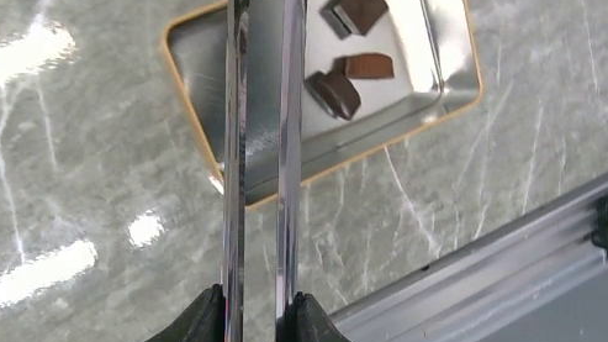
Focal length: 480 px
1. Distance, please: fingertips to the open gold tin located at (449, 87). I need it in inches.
About 11.3 in
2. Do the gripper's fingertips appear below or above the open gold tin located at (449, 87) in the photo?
Below
